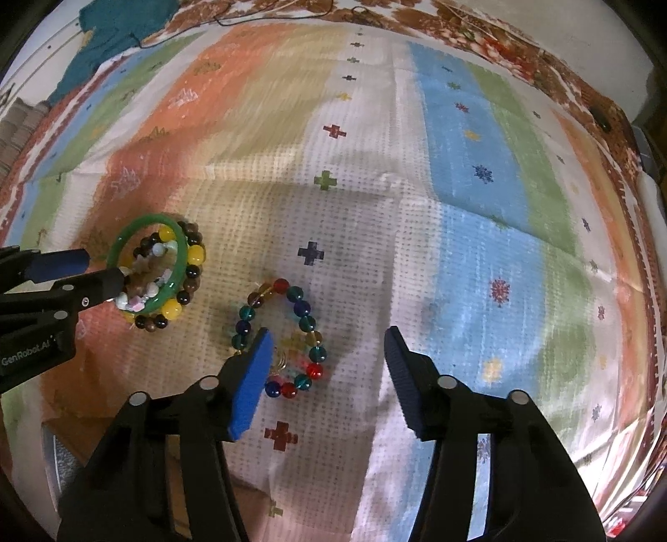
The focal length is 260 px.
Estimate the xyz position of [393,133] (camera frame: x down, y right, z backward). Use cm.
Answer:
(-12.5, 5.5, -20.2)

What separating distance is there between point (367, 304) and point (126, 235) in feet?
0.609

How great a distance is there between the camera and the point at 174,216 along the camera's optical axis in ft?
0.545

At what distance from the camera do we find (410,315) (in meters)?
0.153

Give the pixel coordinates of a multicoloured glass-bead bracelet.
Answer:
[292,329]

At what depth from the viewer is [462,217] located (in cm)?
17.3

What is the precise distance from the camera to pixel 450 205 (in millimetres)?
171

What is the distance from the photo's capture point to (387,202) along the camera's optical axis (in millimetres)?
174

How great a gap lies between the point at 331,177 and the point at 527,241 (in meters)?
0.179

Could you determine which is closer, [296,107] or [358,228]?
[358,228]

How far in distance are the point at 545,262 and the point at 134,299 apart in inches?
12.66

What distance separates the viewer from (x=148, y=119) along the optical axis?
199 mm

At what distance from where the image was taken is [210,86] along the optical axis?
0.715 ft

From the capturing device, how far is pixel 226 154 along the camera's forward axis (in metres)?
0.183

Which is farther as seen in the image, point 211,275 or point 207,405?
point 211,275

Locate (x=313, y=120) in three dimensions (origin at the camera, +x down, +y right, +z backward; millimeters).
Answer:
(-135, -17, -199)

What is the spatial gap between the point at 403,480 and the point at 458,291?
131 millimetres

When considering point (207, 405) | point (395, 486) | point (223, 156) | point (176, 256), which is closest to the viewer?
point (207, 405)
